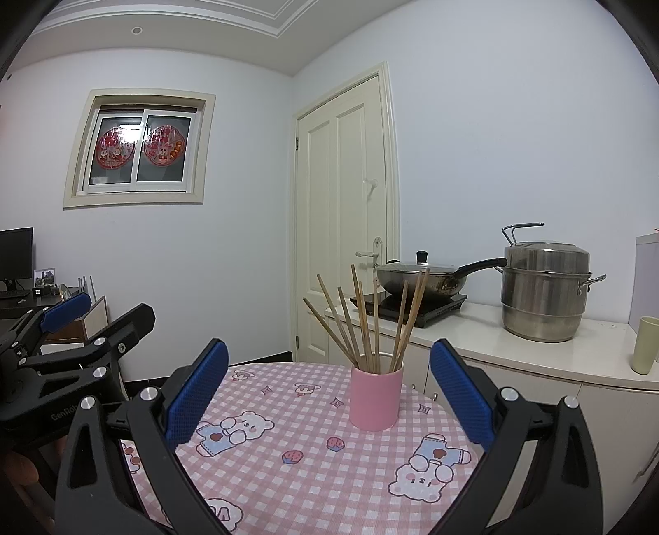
How much more depth does the surface at (x=150, y=371) have than the surface at (x=386, y=70)?
0.22 metres, approximately.
Compute the depth of the surface at (x=459, y=453) in camera coordinates.
0.25 metres, roughly.
Is the surface at (x=223, y=209) farther from the camera than the surface at (x=181, y=394), or is it the other way around?
The more distant is the surface at (x=223, y=209).
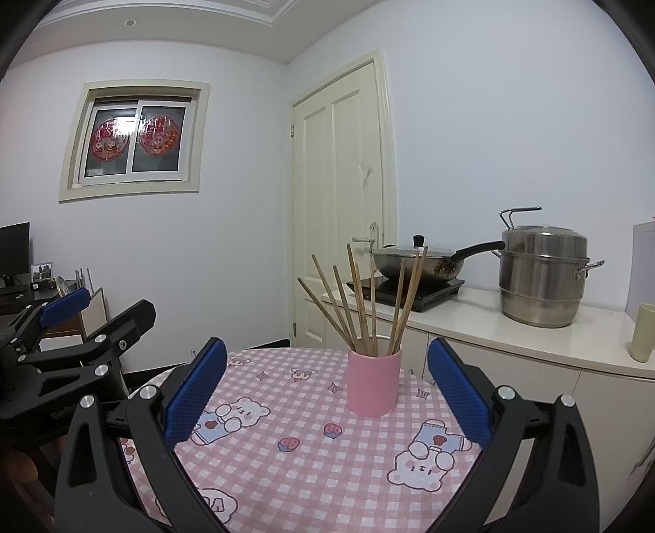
How much more depth does the surface at (x=406, y=57) have than the surface at (x=318, y=379)?
0.49 metres, approximately.
Compute the depth of the surface at (x=487, y=429) in camera coordinates.
0.05 metres, roughly.
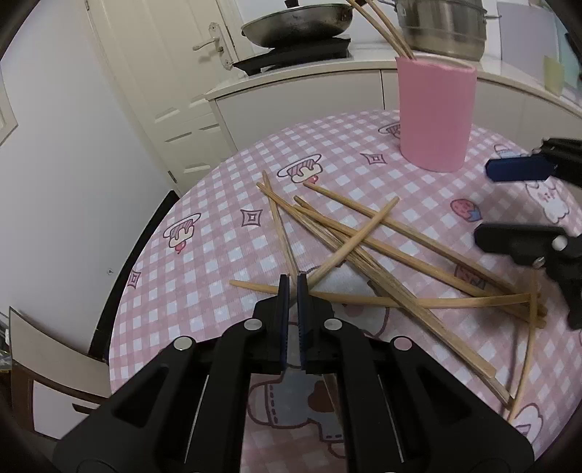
How much more depth does the surface at (x=361, y=220) have than the surface at (x=237, y=341)?
0.11 metres, approximately.
Compute the depth of the surface at (x=200, y=338) in camera coordinates.
0.14 metres, roughly.
